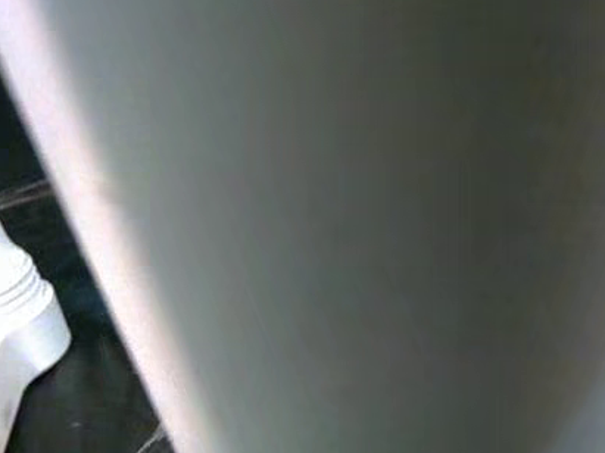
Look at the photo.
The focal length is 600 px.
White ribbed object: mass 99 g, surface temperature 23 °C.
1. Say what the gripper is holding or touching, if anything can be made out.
Nothing can be clearly made out
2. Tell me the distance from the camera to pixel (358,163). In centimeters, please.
~3.4 centimeters.
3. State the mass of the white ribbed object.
99 g
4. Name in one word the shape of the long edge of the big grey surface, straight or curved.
Straight
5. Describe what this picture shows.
A large, blurry grey surface with a pale slanted edge fills most of the view, with part of a white ribbed object against a dark background at the lower left.
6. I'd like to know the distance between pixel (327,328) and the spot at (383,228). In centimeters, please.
~0.9 centimeters.
